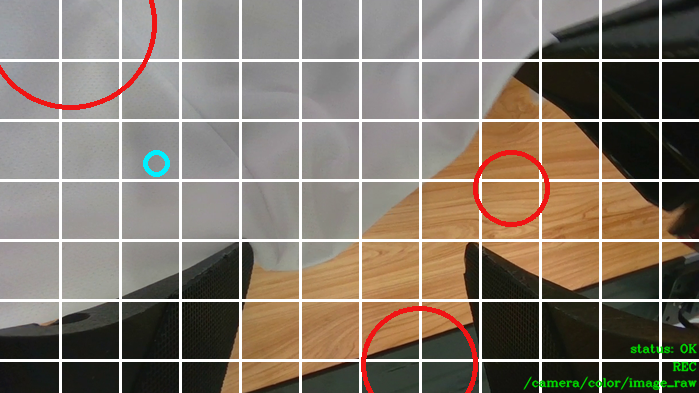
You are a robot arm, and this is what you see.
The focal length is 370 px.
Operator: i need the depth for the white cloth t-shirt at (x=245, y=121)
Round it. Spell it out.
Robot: eighteen centimetres
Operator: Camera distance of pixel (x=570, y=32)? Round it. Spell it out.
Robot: thirteen centimetres
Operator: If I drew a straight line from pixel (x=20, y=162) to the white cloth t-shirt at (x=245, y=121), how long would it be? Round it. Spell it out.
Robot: nine centimetres
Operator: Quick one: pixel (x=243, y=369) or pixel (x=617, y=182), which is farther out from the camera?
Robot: pixel (x=617, y=182)
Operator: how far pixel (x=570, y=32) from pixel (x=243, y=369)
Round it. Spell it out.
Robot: twenty-four centimetres
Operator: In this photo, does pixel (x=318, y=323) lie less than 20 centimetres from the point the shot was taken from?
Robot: nope
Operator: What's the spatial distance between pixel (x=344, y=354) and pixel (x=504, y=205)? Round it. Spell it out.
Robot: fifteen centimetres
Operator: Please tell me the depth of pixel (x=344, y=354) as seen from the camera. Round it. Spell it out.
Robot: twenty-five centimetres
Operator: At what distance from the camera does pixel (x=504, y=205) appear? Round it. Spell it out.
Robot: twenty-six centimetres
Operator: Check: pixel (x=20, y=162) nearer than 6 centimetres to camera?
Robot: nope
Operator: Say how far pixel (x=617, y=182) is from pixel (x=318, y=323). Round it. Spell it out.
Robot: twenty-six centimetres
